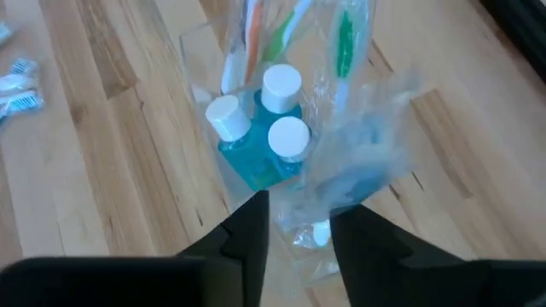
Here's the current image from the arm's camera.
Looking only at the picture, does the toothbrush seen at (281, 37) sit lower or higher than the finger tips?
Higher.
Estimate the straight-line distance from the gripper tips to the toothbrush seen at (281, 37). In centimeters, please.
9.5 centimeters.
